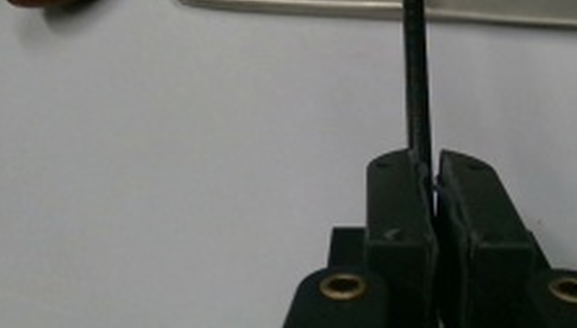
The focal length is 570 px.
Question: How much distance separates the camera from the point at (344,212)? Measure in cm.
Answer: The depth is 16.7cm.

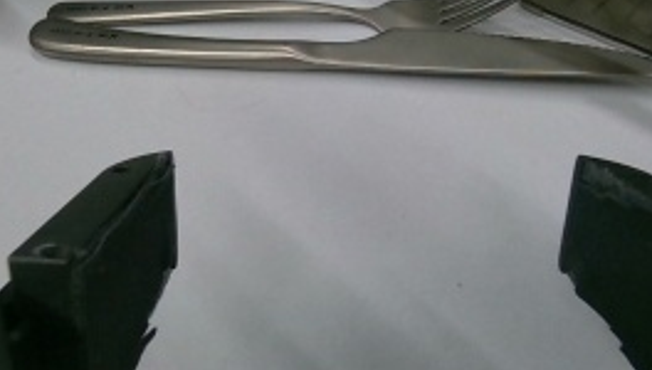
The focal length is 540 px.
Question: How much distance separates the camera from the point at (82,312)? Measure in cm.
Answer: The depth is 6.5cm.

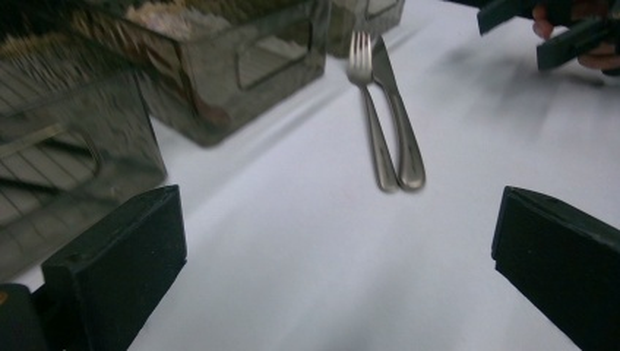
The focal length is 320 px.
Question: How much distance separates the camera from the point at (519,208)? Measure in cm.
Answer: The depth is 7.7cm.

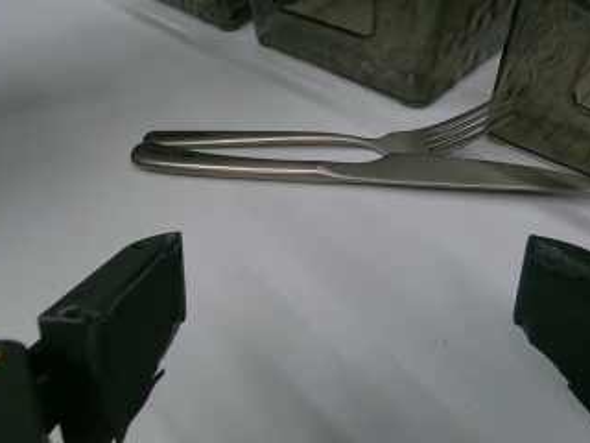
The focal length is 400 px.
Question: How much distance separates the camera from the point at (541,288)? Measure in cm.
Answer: The depth is 7.9cm.

